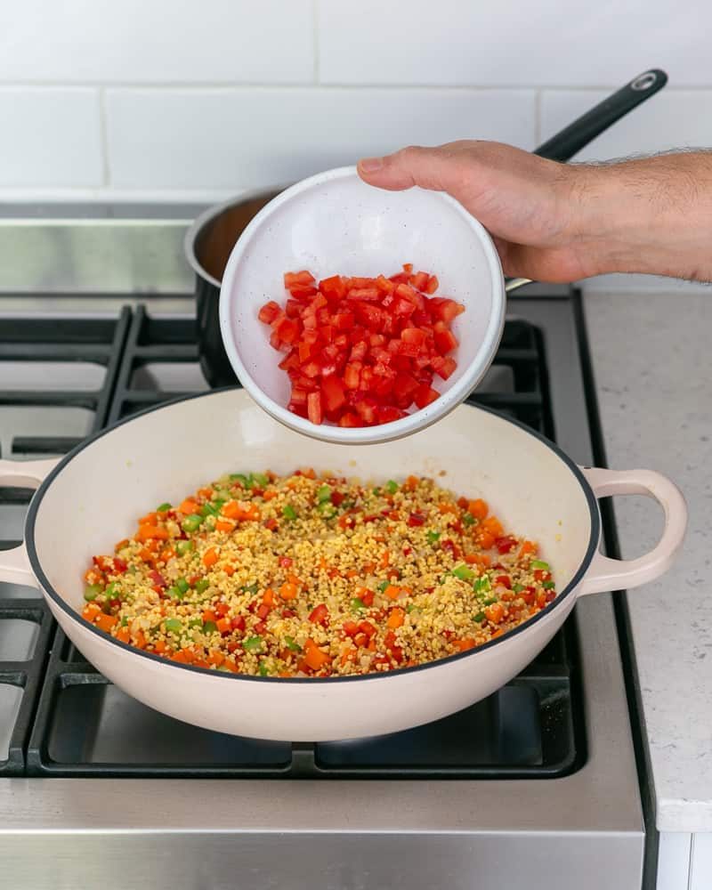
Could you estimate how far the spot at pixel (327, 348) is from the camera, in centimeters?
93.6
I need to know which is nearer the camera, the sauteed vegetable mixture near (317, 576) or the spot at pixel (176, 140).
sauteed vegetable mixture near (317, 576)
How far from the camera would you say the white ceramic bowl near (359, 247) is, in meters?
0.972
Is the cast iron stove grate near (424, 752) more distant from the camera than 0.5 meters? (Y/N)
Y
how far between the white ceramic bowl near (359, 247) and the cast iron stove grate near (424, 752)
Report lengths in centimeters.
26.6
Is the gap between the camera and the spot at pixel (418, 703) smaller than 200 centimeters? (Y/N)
Y
